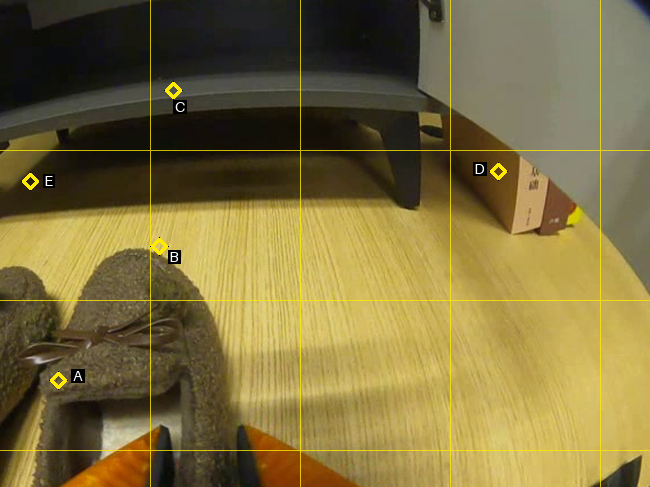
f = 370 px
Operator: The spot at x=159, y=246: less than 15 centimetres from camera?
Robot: No
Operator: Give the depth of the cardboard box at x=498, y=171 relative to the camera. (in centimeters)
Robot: 35.9 centimetres
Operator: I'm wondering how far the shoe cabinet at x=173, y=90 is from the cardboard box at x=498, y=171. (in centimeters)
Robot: 33.2 centimetres
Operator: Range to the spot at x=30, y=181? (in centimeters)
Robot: 36.7 centimetres
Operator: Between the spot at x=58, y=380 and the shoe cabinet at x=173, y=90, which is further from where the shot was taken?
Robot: The shoe cabinet at x=173, y=90
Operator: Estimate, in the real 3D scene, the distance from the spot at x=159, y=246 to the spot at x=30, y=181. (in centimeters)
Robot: 28.2 centimetres
